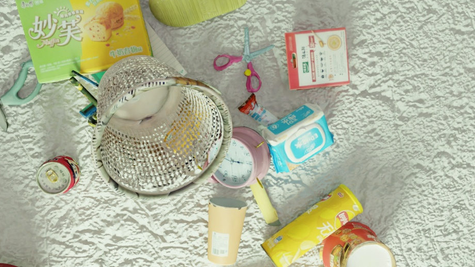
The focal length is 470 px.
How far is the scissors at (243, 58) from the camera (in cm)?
94.2
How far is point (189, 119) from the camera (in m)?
0.89
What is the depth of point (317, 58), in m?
0.92
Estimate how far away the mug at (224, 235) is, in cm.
94.1
